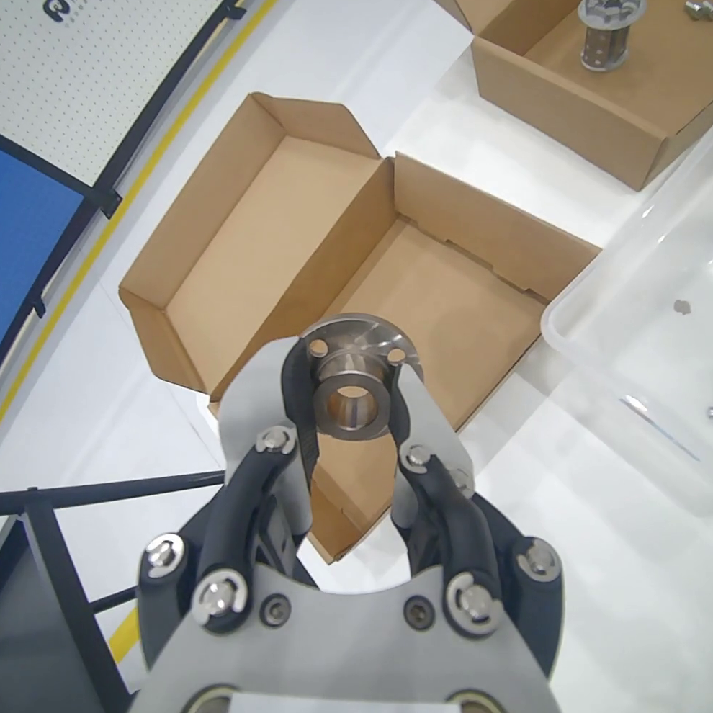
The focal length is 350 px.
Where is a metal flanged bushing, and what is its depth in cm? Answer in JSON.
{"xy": [356, 353], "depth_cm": 13.2}
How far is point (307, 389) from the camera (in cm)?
12.3
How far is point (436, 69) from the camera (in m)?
1.02
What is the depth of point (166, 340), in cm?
40.6
